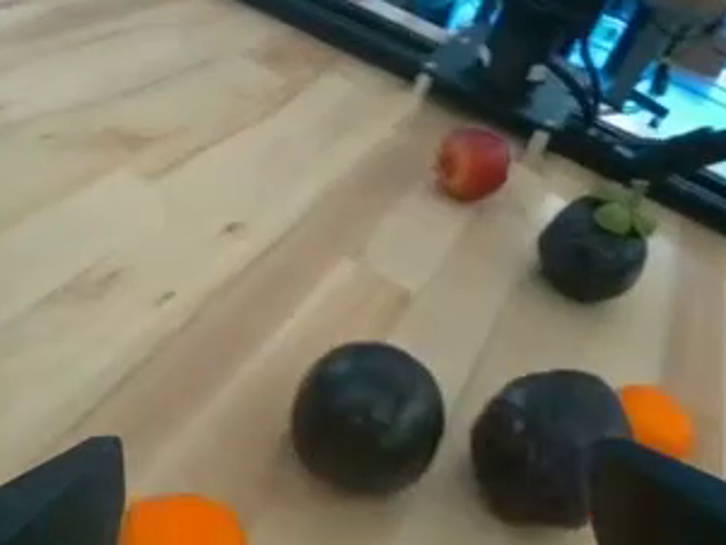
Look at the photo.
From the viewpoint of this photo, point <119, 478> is 9.9 cm away.
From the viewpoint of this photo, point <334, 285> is 40.7 cm away.
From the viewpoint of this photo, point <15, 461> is 25.6 cm away.
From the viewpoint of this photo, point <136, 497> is 26.1 cm away.
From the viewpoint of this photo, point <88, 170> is 41.5 cm away.
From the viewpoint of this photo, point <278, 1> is 70.6 cm away.
